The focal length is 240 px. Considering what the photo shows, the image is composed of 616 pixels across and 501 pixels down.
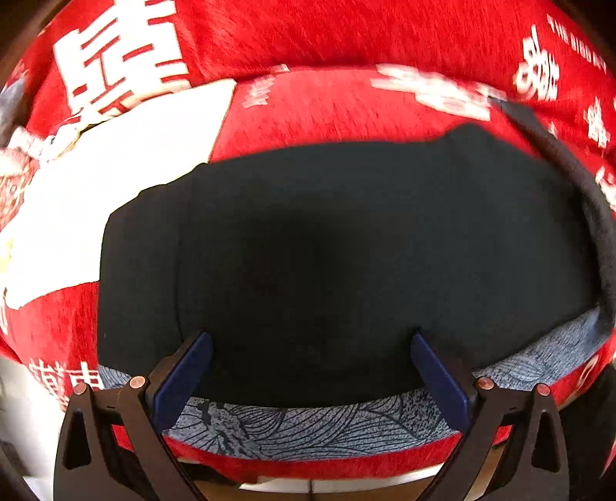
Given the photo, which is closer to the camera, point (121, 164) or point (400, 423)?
point (400, 423)

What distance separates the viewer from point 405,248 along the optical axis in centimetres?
11.6

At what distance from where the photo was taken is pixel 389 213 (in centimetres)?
12.4

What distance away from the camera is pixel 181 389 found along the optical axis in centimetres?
7.1

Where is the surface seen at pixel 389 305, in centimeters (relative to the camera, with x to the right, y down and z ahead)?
(3.8, 2.0, 10.7)

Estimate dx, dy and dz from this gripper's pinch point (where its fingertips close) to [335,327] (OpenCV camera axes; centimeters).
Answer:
(1.2, -0.5, -2.4)

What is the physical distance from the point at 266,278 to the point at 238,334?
0.031 m

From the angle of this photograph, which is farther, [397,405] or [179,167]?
[179,167]

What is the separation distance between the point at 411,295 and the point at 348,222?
1.94 inches

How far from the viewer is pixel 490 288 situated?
0.108m

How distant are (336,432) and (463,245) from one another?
4.77 inches

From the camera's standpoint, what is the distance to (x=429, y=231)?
4.69 inches

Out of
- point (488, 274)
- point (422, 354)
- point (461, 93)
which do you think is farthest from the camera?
point (461, 93)

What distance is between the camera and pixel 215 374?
0.104 m

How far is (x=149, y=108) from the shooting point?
0.925ft

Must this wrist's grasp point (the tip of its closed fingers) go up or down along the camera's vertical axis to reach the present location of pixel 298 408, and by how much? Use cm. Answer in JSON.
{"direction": "down", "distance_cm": 3.3}

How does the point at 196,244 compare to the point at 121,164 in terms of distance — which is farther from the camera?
the point at 121,164

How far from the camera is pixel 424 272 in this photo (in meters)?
0.112

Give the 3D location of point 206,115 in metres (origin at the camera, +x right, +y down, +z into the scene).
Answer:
(-0.135, -0.194, 0.247)

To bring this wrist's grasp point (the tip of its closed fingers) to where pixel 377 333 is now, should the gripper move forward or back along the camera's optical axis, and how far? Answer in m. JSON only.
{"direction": "back", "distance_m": 0.027}

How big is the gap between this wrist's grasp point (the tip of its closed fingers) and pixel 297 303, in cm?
2.7

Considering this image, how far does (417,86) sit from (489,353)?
35.7cm

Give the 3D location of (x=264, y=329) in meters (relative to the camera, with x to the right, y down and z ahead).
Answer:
(-0.021, 0.031, 0.108)

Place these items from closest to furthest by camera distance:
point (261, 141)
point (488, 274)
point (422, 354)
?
1. point (422, 354)
2. point (488, 274)
3. point (261, 141)

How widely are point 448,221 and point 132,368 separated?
0.692 ft

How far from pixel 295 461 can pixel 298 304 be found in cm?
8.5

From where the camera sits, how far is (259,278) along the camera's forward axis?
114 millimetres
